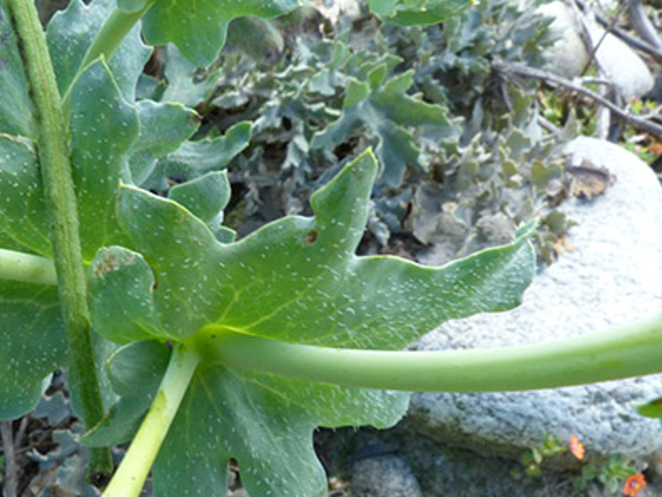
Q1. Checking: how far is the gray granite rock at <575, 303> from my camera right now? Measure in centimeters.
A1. 38.4

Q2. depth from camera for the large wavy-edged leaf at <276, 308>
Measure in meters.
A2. 0.192

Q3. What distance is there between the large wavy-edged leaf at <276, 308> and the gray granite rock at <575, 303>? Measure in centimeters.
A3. 22.1

